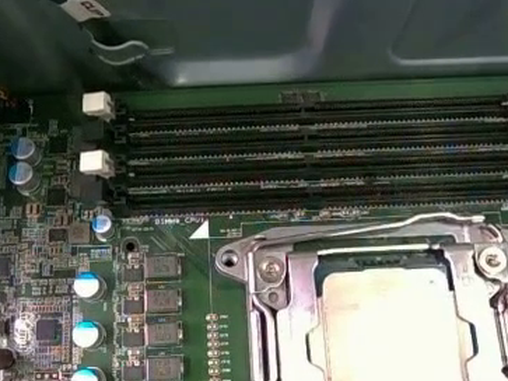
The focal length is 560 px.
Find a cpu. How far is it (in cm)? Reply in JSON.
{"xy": [389, 345], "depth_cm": 16.4}
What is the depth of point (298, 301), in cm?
16.9
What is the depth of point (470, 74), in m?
0.195
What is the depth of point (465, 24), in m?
0.171
